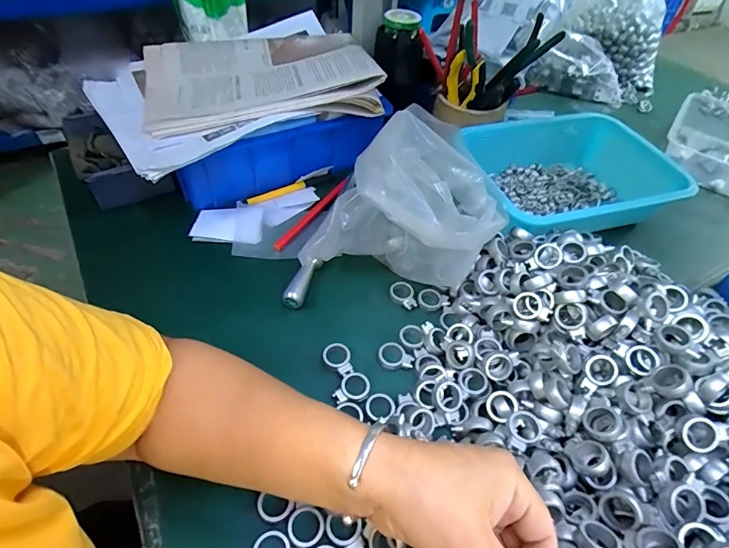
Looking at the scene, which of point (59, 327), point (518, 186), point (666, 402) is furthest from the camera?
point (518, 186)

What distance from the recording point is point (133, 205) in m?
0.533

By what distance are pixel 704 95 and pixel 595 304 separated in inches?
27.13

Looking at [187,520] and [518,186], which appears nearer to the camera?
[187,520]

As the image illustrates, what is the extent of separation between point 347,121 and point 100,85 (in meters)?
0.346

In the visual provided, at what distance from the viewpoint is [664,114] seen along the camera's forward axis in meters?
0.790

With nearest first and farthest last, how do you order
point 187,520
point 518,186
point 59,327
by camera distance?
point 59,327, point 187,520, point 518,186

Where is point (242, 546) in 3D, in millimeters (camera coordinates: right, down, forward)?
(-85, 189, 289)

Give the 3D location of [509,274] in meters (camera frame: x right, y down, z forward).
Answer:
(0.145, 0.000, 0.415)

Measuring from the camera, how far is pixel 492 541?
0.679 feet

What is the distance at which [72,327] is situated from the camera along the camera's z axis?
221 mm

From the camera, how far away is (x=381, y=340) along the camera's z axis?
410mm

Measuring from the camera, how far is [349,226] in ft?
1.309

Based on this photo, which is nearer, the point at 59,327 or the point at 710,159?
the point at 59,327

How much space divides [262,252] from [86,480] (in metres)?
0.284

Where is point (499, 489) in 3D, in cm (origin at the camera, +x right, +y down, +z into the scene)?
(7.1, 11.3, 21.8)

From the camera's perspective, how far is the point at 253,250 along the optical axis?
48.2 centimetres

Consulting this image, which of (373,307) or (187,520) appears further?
(373,307)

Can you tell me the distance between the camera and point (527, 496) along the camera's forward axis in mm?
221

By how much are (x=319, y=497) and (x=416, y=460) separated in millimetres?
72

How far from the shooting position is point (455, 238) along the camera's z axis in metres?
0.355

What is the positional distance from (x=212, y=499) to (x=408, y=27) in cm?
55.7

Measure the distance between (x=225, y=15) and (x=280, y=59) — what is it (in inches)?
57.14
